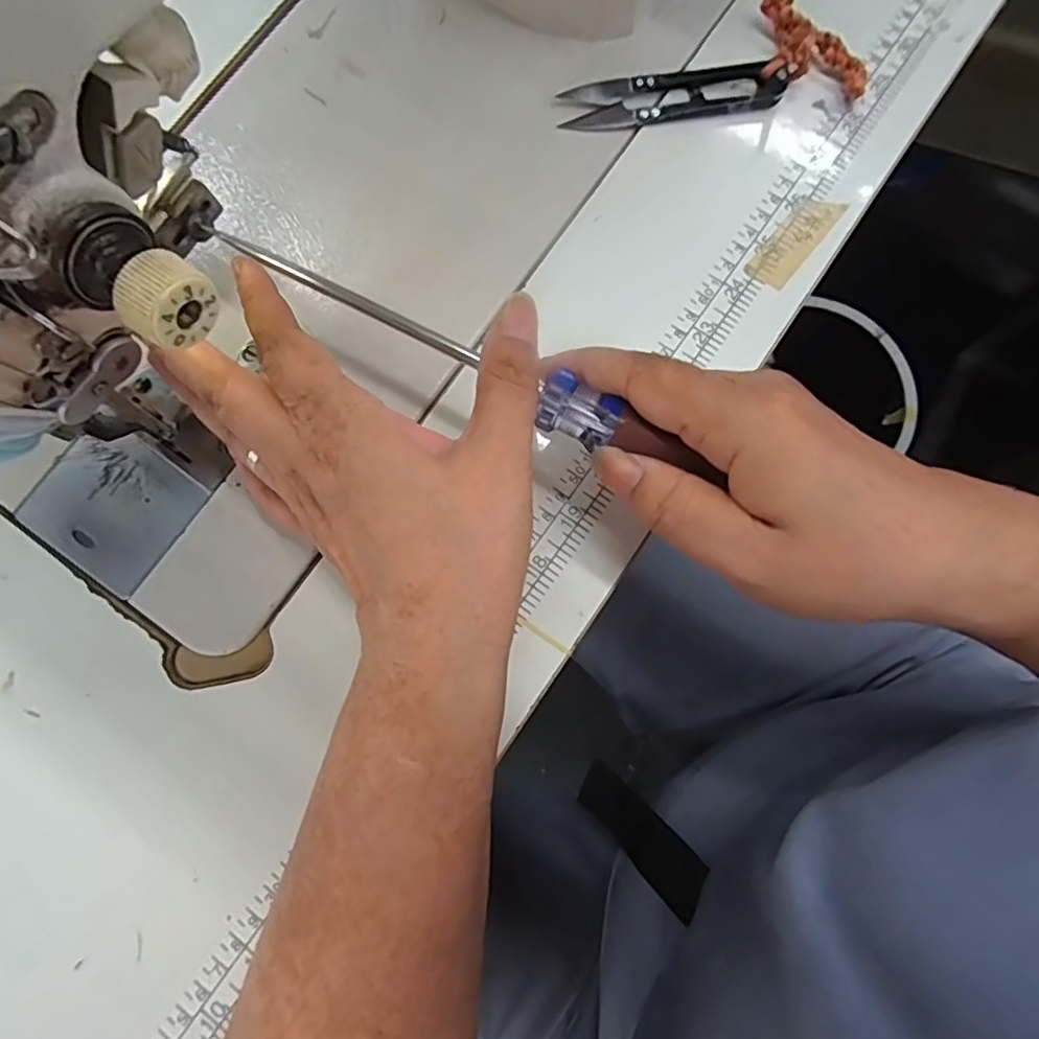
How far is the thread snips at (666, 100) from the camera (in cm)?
28.1
